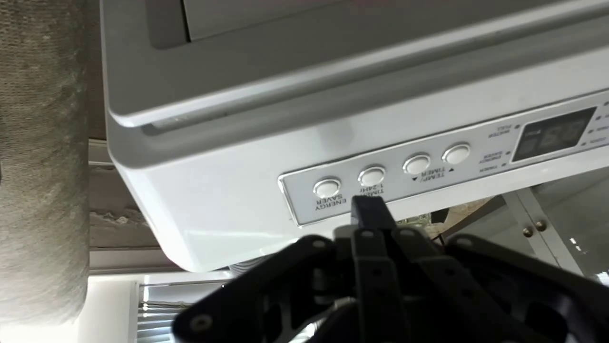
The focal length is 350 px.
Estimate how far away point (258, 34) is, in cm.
16.0
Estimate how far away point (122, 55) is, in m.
0.16
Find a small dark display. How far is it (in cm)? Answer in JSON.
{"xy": [554, 134], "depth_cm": 19.5}
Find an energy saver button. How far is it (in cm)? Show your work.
Pixel: (328, 188)
Opposite edges: (314, 192), (339, 184)
Span in pixels = sqrt((339 - 314)^2 + (192 - 184)^2) = 26 px
True span ≈ 1.4 cm
Distance = focal length * true span / span in pixels = 350 * 1.4 / 26 = 18.8 cm
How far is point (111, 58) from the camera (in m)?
0.16
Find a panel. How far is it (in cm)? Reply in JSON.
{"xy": [302, 199], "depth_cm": 19.7}
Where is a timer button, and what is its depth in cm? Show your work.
Pixel: (372, 177)
Opposite edges: (359, 181), (385, 172)
Span in pixels = sqrt((385 - 359)^2 + (181 - 172)^2) = 28 px
True span ≈ 1.5 cm
Distance = focal length * true span / span in pixels = 350 * 1.5 / 28 = 18.8 cm
